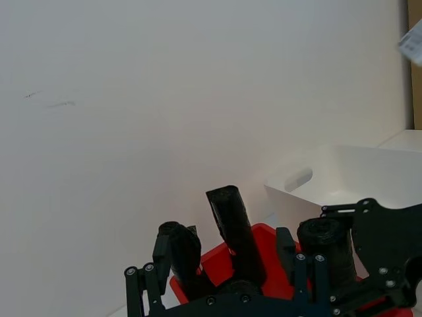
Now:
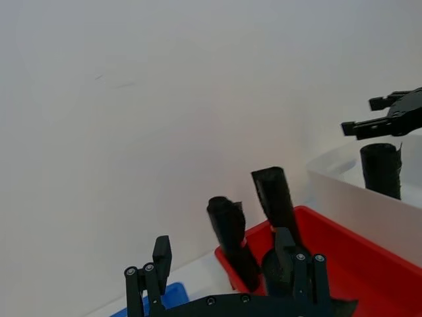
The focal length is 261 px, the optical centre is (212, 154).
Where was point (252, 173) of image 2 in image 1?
[206, 193]
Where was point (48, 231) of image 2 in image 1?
out of view
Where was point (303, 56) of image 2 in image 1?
[256, 71]
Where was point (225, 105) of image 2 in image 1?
[177, 122]
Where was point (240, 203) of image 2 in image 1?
[194, 226]
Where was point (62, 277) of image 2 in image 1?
out of view
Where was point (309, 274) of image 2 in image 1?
on the gripper
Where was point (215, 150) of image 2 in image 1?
[169, 169]
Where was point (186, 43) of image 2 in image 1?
[133, 58]
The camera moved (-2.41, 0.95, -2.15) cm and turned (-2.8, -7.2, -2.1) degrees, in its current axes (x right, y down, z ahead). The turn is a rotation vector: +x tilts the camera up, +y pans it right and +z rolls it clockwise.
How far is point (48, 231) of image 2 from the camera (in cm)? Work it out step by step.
Same point in image 1: out of view, so can't triangulate
Depth by eye: about 41.4 cm
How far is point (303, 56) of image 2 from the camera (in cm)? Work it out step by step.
Same point in image 1: (256, 71)
Lens distortion: small
Without the rotation = (256, 71) rotated by (2.8, 7.2, 2.1) degrees = (295, 56)
Disparity in x = 295 - 303 = -8 px, too small to triangulate
Depth by eye: about 51.6 cm
